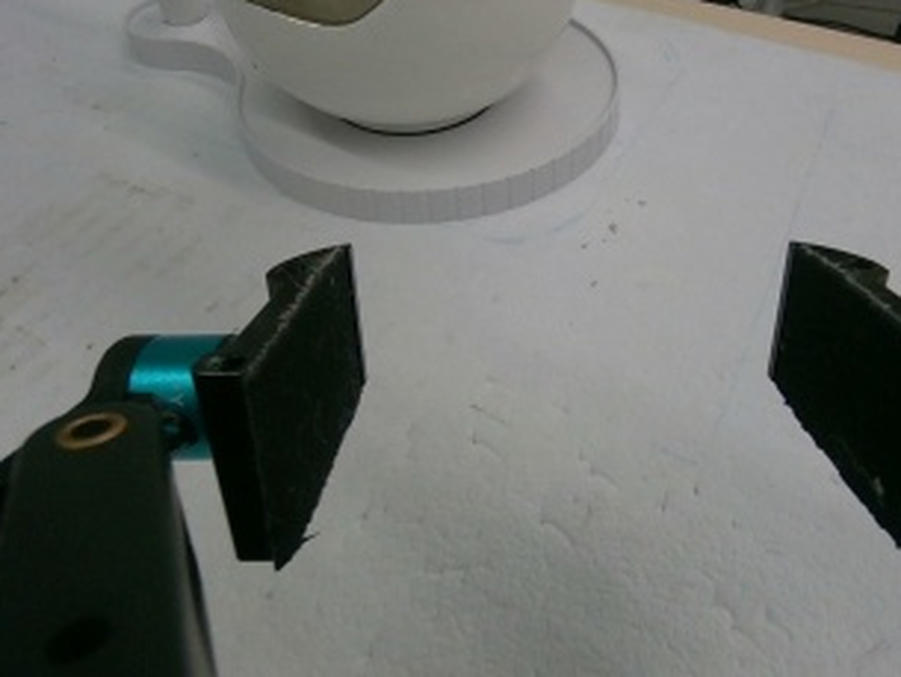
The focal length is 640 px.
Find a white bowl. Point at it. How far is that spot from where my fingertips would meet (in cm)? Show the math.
Where the fingertips would meet: at (566, 359), depth ≈ 11.2 cm
White bowl: at (406, 69), depth ≈ 21.0 cm
Forward = object depth − fingertip depth = 21.0 − 11.2 = 9.8 cm
Right of the fingertips ≈ -4.5 cm
Down from the fingertips ≈ -8.9 cm
Straight-line distance = √(forward² + right² + down²) = √(9.8² + (-4.5)² + (-8.9)²) = 14.0 cm
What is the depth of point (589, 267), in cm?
22.4
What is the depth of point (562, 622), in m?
0.148
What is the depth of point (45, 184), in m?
0.256
